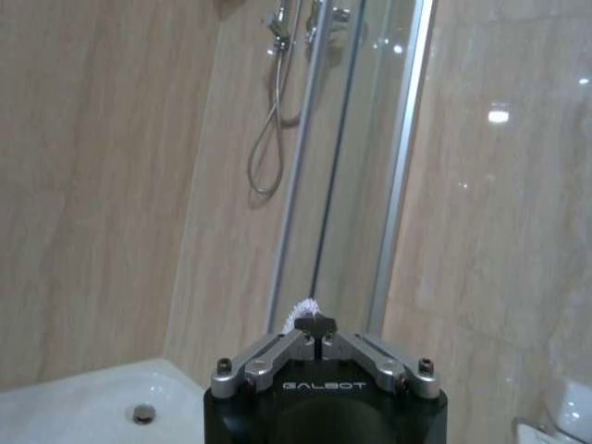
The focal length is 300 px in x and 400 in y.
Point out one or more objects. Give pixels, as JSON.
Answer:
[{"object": "towel", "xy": [302, 312]}]

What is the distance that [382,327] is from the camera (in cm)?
67.2
